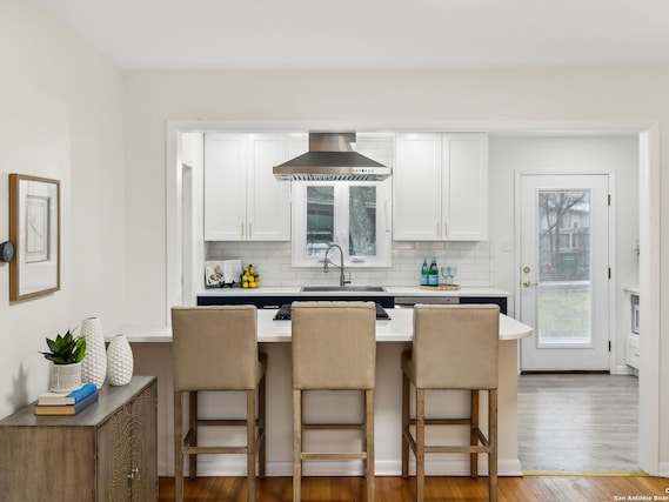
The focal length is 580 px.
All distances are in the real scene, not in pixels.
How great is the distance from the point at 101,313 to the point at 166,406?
27.3 inches

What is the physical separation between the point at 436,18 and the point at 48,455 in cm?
249

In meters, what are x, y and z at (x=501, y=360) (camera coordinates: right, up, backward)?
(1.00, -0.65, -3.49)

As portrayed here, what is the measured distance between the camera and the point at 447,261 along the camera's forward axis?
5715 millimetres

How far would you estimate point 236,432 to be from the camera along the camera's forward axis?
3508 millimetres

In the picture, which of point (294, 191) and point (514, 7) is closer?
point (514, 7)

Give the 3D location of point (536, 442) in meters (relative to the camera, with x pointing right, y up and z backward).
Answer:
(1.40, -1.33, -4.03)

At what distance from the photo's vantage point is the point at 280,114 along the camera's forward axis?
3602 millimetres

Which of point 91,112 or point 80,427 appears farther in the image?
point 91,112

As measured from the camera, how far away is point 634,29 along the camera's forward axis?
114 inches

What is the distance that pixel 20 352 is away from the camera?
2466 mm

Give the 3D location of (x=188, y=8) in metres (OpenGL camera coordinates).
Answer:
(-0.66, 1.10, -2.66)

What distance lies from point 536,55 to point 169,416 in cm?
302

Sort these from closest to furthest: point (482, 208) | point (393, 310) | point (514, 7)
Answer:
1. point (514, 7)
2. point (393, 310)
3. point (482, 208)

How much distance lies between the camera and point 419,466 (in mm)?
3005

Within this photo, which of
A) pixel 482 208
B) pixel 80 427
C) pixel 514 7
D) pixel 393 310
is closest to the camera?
pixel 80 427

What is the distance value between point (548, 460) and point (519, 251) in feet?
8.38

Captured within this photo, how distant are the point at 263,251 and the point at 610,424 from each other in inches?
130

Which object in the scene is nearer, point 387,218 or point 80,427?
point 80,427

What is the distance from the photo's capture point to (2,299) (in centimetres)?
233

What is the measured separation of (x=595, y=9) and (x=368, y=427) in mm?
2266

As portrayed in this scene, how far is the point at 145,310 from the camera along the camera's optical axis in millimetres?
3655

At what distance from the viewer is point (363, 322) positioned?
2921mm
